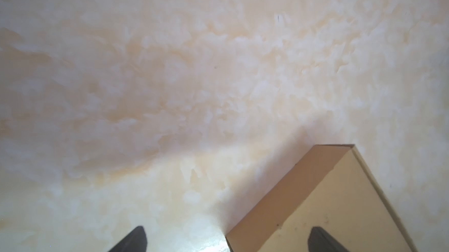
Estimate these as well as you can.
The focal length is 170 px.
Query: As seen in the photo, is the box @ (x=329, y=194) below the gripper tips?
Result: no
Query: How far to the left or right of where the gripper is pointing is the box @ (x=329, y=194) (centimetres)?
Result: 9.8 cm to the right
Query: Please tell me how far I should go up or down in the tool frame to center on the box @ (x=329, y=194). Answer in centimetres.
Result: 2.8 cm down
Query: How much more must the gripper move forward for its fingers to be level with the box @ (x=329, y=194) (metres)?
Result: 0.059 m
